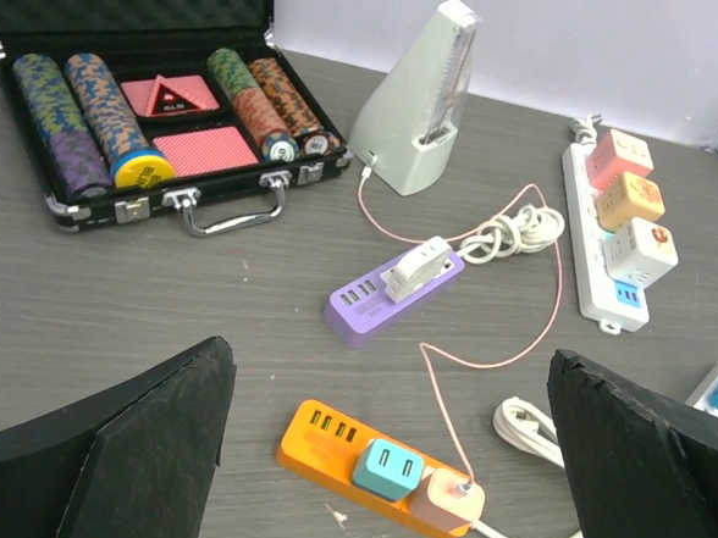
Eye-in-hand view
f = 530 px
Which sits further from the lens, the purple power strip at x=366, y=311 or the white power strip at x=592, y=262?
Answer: white power strip
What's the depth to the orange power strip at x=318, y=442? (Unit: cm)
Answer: 40.3
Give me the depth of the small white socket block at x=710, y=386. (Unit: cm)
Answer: 59.3
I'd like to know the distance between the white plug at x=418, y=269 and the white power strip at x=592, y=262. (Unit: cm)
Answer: 27.9
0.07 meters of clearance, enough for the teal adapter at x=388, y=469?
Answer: Yep
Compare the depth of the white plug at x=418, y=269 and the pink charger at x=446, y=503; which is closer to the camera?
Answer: pink charger
